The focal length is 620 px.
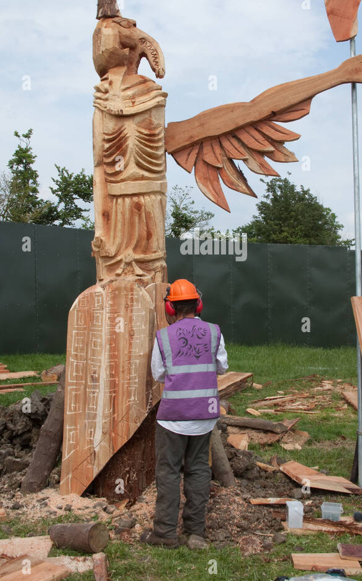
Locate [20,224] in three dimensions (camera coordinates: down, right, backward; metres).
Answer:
(-1.17, -2.83, -11.14)

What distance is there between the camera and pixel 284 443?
6.22 meters

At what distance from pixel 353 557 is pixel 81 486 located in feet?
6.18

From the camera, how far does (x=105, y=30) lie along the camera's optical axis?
4707 millimetres

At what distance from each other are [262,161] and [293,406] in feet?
13.2

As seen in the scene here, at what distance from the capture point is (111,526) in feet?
13.2

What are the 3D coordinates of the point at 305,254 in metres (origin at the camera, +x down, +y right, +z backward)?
(-0.76, 2.65, -13.08)

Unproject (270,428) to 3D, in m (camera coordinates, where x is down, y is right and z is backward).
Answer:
(1.39, 0.90, -6.27)

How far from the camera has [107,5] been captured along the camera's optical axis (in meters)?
4.71

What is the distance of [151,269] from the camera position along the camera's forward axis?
4668mm

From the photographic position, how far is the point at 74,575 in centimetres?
334

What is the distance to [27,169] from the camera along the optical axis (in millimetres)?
21388

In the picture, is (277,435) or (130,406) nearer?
(130,406)

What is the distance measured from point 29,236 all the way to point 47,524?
7572mm

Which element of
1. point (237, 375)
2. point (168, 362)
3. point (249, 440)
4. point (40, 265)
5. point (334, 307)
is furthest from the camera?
point (334, 307)

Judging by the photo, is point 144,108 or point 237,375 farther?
point 237,375

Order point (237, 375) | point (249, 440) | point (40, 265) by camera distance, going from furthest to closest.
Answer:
point (40, 265) → point (237, 375) → point (249, 440)

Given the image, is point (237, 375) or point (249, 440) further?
point (237, 375)

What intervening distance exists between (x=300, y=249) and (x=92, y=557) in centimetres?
1037

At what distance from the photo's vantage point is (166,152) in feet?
16.3

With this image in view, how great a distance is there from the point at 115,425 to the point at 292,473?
5.06 ft

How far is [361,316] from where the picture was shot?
478 centimetres

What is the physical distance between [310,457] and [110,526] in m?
2.37
